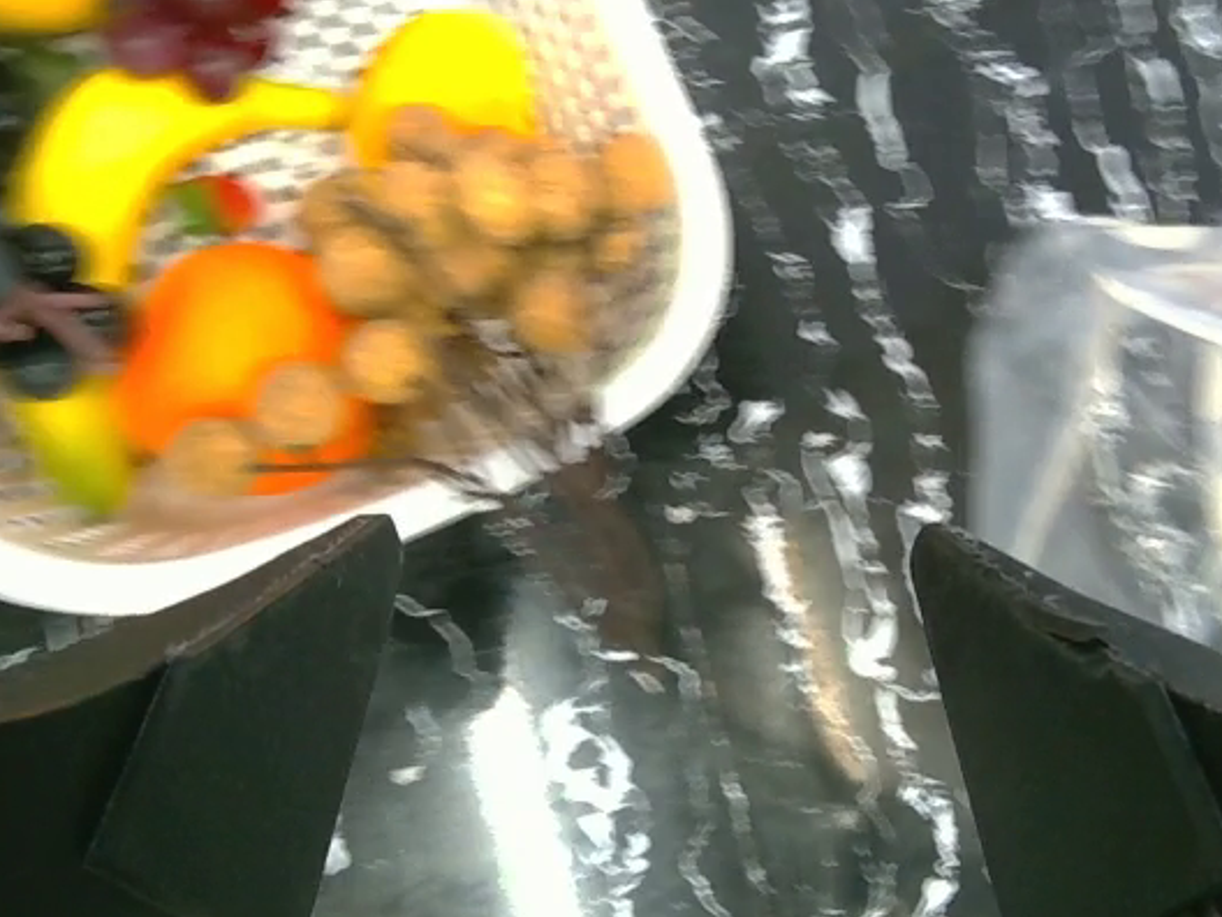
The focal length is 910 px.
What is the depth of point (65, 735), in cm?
6.9
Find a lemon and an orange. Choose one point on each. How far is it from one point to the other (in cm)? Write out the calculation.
Lemon: at (457, 61), depth ≈ 29.8 cm
Orange: at (234, 311), depth ≈ 24.1 cm
Offset in the image plane ≈ 10.2 cm
Depth offset = 29.8 - 24.1 = 5.7 cm
Distance = √(offset in the image plane² + depth offset²) = √(10.2² + 5.7²) = 11.7 cm
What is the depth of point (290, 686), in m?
0.109
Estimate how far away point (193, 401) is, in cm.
23.8
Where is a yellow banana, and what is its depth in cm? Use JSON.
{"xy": [116, 137], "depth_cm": 27.2}
